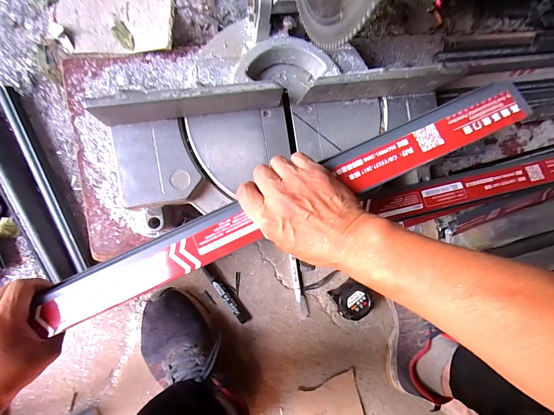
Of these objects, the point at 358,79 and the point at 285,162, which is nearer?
the point at 285,162

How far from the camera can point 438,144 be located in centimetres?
30.7

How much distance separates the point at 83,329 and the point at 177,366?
171 millimetres

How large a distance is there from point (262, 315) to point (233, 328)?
2.19 inches

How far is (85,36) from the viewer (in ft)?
1.404

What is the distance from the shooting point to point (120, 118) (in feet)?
1.138

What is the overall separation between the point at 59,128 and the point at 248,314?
43.6cm

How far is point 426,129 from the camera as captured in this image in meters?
0.311

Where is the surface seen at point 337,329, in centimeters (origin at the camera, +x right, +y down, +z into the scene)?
(11.5, 23.2, 53.2)

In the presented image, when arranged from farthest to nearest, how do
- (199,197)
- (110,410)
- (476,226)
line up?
(476,226), (110,410), (199,197)

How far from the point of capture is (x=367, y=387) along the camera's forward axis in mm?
547

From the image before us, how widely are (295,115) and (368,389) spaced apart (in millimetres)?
533

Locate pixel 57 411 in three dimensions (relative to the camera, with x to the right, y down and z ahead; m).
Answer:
(-0.352, 0.327, 0.444)

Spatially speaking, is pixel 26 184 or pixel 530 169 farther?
pixel 530 169

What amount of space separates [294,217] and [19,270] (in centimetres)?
45.1

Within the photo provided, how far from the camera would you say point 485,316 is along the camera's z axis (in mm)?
200

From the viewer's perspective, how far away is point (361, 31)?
521mm

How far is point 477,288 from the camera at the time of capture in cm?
20.5

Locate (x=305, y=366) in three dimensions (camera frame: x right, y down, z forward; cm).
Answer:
(5.3, 29.8, 52.3)

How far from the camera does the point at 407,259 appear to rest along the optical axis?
232 mm

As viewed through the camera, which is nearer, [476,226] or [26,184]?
[26,184]

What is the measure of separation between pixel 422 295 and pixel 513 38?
56.4 centimetres

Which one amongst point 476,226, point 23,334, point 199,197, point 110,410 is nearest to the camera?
point 23,334
